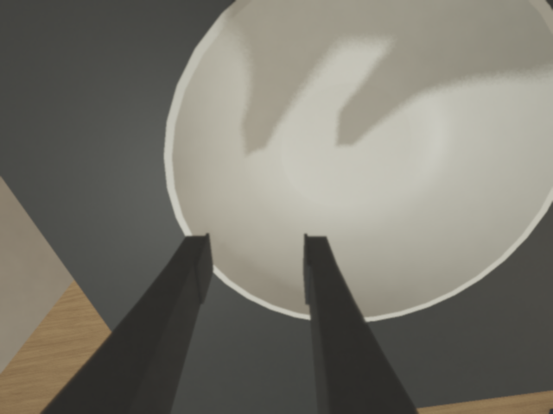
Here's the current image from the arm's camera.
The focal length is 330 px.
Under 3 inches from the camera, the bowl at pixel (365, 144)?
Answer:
Nope.
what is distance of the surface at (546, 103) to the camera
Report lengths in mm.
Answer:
128 millimetres.
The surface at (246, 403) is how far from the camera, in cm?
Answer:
29.2 centimetres.
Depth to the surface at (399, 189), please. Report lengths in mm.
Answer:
184 millimetres.
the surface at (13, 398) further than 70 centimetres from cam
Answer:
Yep.
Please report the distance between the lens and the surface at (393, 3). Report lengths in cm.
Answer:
12.5 centimetres.
